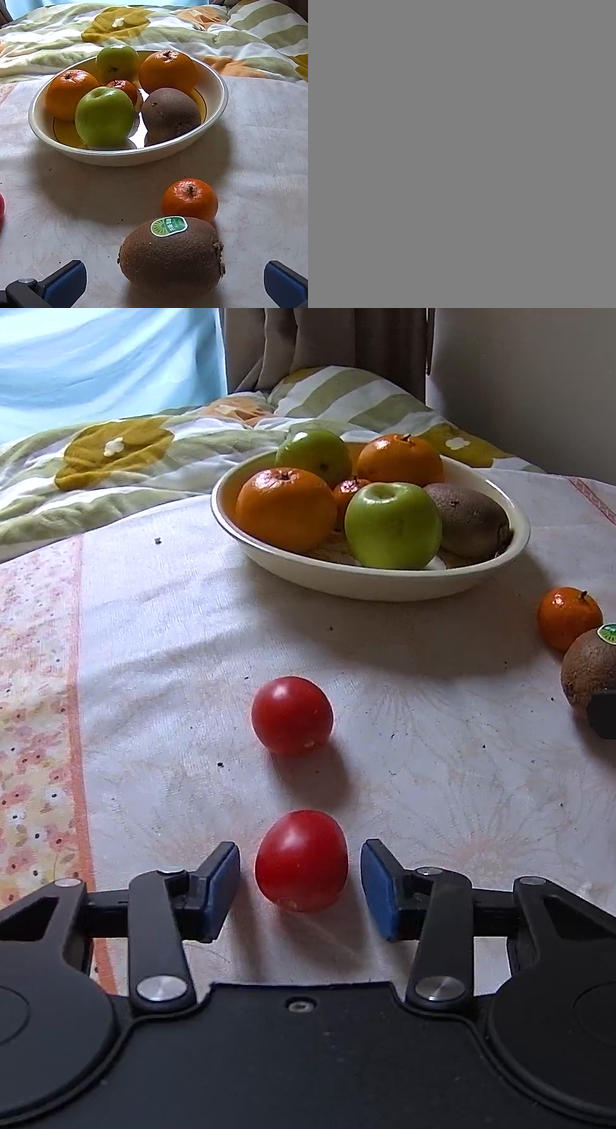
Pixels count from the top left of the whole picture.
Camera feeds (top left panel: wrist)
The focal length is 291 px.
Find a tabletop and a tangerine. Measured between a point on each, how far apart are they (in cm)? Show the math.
Tabletop: at (305, 173), depth ≈ 24.4 cm
Tangerine: at (189, 199), depth ≈ 19.0 cm
Offset in the image plane ≈ 11.2 cm
Depth offset = 24.4 − 19.0 = 5.4 cm
Distance = √(offset in the image plane² + depth offset²) = √(11.2² + 5.4²) = 12.4 cm
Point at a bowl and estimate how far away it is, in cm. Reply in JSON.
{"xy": [215, 112], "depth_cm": 24.6}
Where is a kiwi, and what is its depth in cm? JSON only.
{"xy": [171, 255], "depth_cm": 11.1}
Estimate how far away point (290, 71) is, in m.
0.69
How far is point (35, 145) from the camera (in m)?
0.27
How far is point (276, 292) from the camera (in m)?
0.12
